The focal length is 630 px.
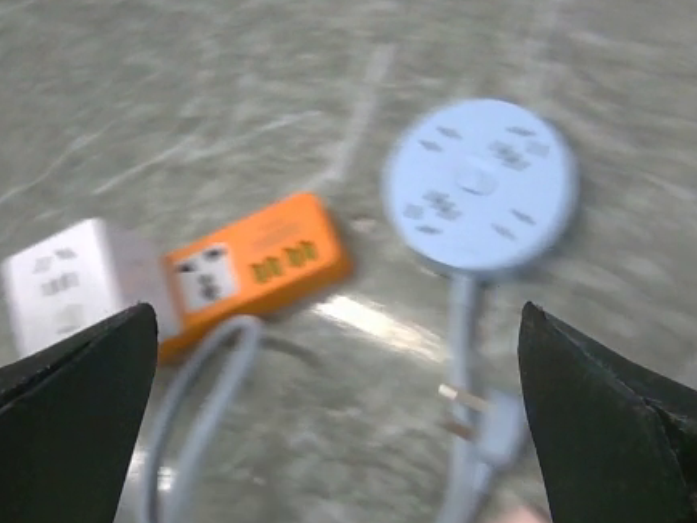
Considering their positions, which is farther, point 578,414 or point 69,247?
point 69,247

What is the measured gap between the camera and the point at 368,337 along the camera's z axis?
1.202 ft

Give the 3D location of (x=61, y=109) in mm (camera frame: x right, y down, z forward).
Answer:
(-216, -115, 474)

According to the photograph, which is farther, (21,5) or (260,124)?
(21,5)

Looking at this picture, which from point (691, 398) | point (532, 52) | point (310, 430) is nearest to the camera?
point (691, 398)

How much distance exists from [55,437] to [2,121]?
0.461 metres

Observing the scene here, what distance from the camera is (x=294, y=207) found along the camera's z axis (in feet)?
1.201

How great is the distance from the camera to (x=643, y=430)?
82mm

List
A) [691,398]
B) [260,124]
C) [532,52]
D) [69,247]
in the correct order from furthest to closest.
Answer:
[260,124]
[532,52]
[69,247]
[691,398]

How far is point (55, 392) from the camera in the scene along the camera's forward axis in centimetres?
10.4

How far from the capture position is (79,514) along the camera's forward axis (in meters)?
0.113

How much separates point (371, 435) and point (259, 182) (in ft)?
0.576

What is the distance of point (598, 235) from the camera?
349 mm

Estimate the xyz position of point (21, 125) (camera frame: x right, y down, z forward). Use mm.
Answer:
(-250, -104, 480)

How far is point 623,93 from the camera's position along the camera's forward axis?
14.42 inches

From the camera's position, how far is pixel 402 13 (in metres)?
0.420

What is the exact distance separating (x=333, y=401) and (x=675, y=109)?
0.258m

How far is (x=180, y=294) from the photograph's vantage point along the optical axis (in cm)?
36.9

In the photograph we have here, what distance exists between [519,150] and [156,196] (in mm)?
241

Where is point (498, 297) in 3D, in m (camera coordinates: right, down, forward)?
(0.084, 0.020, 0.353)

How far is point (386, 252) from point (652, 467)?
0.300 m

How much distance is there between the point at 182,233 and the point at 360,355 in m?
0.147

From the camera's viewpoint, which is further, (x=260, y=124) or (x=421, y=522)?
(x=260, y=124)
